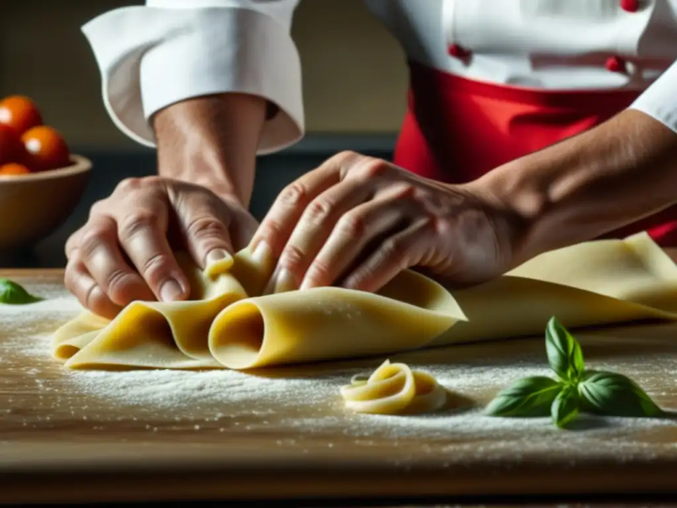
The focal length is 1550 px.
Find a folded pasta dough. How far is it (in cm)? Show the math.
Location: (259, 323)
Edges: (56, 337), (459, 309)
Size in the image = √((459 − 56)² + (337 − 309)²) = 404 px
Actual size ≈ 19.4 cm
Depth = focal length × actual size ÷ size in the image = 1550 × 19.4 ÷ 404 = 74.4 cm
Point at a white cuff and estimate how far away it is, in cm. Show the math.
Location: (196, 65)
Edges: (92, 49), (300, 78)
Size in the image = √((300 − 92)² + (78 − 49)²) = 210 px
Actual size ≈ 13.8 cm
Depth = focal length × actual size ÷ size in the image = 1550 × 13.8 ÷ 210 = 101.9 cm
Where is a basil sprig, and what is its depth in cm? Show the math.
Location: (572, 387)
Edges: (502, 390), (664, 413)
Size in the image = √((664 − 502)² + (413 − 390)²) = 164 px
Actual size ≈ 7.0 cm
Depth = focal length × actual size ÷ size in the image = 1550 × 7.0 ÷ 164 = 66.2 cm
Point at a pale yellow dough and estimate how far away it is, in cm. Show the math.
Location: (395, 392)
Edges: (340, 392), (446, 391)
Size in the image = √((446 − 340)² + (392 − 391)²) = 106 px
Actual size ≈ 4.6 cm
Depth = focal length × actual size ÷ size in the image = 1550 × 4.6 ÷ 106 = 67.3 cm
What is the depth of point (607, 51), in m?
0.995
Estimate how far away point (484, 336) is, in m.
0.778
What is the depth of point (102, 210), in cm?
82.8
